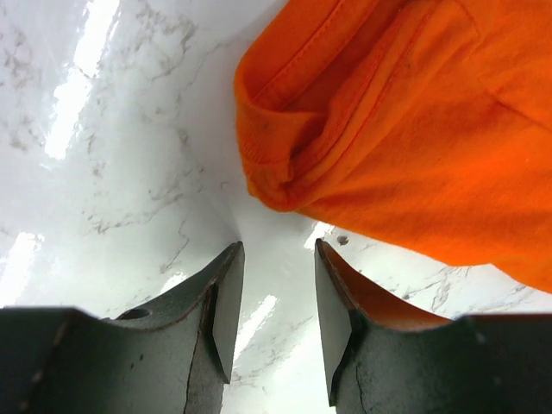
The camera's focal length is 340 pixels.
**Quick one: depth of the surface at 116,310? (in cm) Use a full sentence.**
From the viewpoint of this photo, the surface at 116,310 is 15 centimetres away.

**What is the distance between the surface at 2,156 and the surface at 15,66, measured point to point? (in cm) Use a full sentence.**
As the crow flies, the surface at 2,156 to the surface at 15,66 is 3 centimetres.

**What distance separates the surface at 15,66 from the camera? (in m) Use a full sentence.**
From where the picture was taken, the surface at 15,66 is about 0.10 metres away.

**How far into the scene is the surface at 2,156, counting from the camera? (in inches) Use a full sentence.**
The z-distance from the camera to the surface at 2,156 is 4 inches.

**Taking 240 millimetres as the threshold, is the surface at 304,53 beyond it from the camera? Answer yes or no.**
no

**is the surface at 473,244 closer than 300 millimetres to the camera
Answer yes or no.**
yes

